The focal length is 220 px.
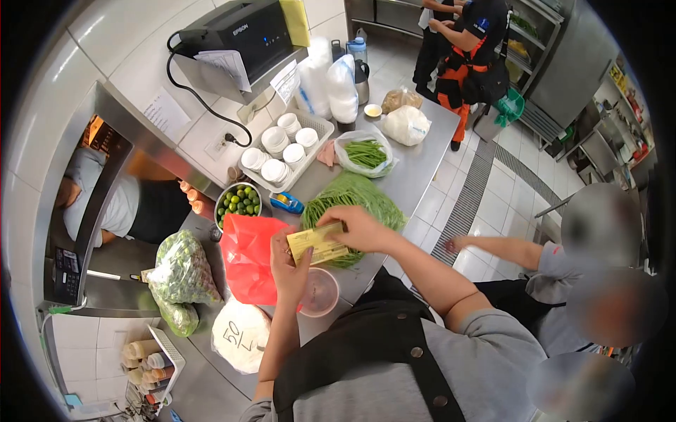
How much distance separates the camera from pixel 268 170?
2.254ft

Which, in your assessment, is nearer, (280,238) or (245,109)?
(280,238)

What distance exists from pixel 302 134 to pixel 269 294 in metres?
0.531

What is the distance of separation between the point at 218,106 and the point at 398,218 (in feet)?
2.100

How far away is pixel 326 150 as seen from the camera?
29.79 inches

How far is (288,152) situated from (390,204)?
0.378m

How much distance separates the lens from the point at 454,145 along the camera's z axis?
169.9 cm

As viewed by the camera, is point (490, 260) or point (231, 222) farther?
point (490, 260)

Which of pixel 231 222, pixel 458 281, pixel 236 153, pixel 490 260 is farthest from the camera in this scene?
pixel 490 260

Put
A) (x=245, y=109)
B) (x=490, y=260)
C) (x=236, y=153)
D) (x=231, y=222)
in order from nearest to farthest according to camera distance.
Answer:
1. (x=231, y=222)
2. (x=245, y=109)
3. (x=236, y=153)
4. (x=490, y=260)

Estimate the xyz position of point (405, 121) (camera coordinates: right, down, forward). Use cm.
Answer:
(25.8, -34.7, 69.7)

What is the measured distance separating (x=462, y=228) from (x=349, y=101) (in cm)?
142.6

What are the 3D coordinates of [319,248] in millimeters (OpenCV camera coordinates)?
(-28, 64, 433)

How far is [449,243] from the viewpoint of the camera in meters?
0.759

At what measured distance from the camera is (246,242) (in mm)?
488

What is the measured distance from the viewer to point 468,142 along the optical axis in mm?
1746

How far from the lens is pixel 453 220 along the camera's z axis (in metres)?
1.570

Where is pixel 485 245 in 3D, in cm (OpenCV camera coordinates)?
(46.4, 8.7, 53.9)

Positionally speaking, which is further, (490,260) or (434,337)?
(490,260)

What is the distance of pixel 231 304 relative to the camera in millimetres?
636

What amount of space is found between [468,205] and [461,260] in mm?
484

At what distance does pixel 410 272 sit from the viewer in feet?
1.231

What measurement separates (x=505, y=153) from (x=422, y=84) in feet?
3.819
